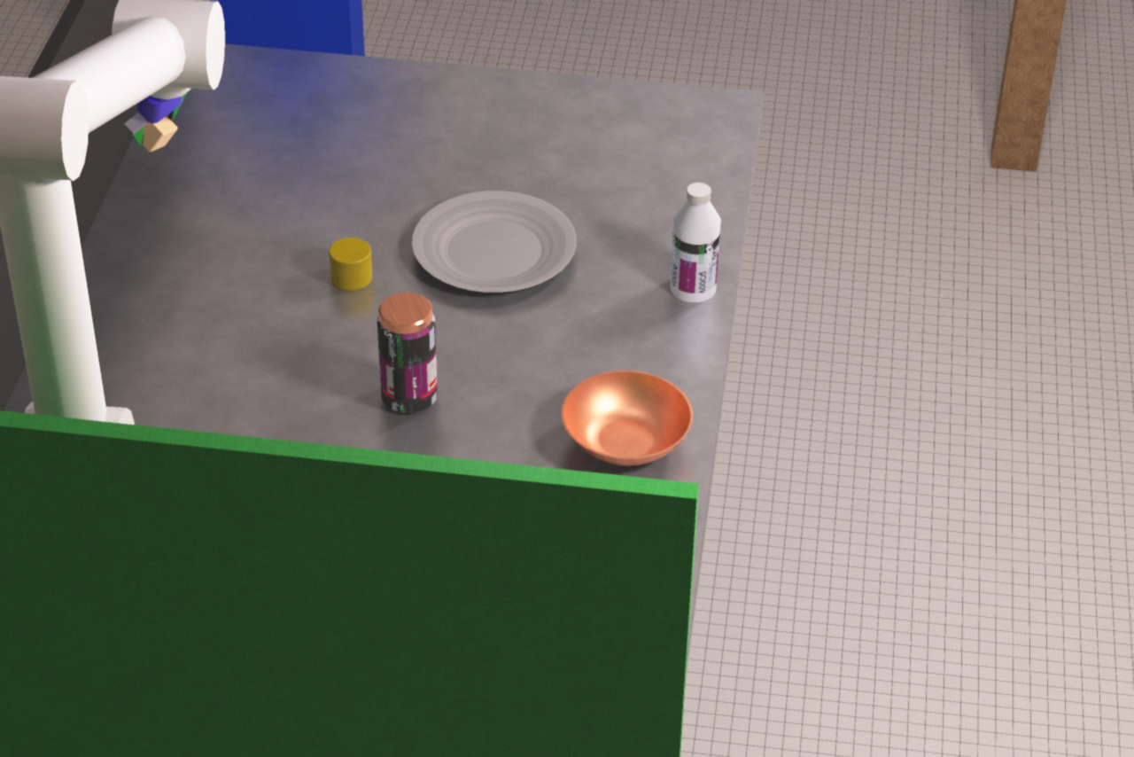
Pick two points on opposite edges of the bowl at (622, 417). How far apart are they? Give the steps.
True size: about 15.7 cm
Opposite edges: (562, 417), (692, 417)
Apparent size = 692 - 562 = 130 px
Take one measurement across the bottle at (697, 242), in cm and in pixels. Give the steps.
True size: about 5.9 cm
Opposite edges: (672, 241), (718, 243)
Apparent size = sqrt((718 - 672)^2 + (243 - 241)^2) = 46 px
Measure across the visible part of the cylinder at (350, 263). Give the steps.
True size: about 6.9 cm
Opposite edges: (349, 237), (352, 290)
Apparent size = sqrt((352 - 349)^2 + (290 - 237)^2) = 53 px
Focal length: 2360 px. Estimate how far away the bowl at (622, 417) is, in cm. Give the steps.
Distance from the camera = focal length * true size / apparent size = 2360 * 15.7 / 130 = 285.0 cm
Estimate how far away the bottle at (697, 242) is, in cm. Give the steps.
Distance from the camera = focal length * true size / apparent size = 2360 * 5.9 / 46 = 302.7 cm
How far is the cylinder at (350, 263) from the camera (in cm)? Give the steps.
Distance from the camera = focal length * true size / apparent size = 2360 * 6.9 / 53 = 307.2 cm
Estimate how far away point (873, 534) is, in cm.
388.5
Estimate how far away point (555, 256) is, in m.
3.113
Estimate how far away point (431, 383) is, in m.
2.877
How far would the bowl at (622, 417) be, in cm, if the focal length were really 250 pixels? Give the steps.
Distance from the camera = focal length * true size / apparent size = 250 * 15.7 / 130 = 30.2 cm
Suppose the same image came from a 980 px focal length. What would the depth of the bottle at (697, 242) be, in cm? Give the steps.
Distance from the camera = focal length * true size / apparent size = 980 * 5.9 / 46 = 125.7 cm
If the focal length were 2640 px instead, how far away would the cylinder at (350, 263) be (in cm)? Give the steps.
Distance from the camera = focal length * true size / apparent size = 2640 * 6.9 / 53 = 343.7 cm
